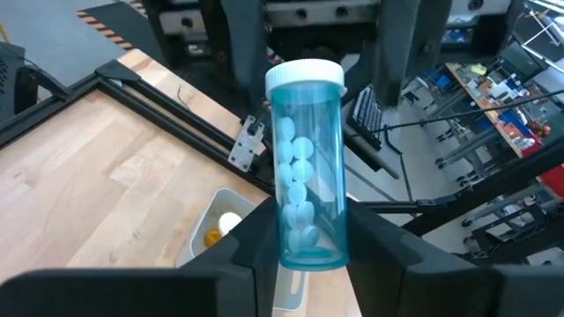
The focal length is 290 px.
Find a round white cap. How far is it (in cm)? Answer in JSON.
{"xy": [312, 70], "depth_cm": 8.7}
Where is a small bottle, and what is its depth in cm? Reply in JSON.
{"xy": [306, 89], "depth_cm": 8.9}
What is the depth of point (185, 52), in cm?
16.9
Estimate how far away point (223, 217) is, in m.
0.448
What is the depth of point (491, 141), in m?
3.868
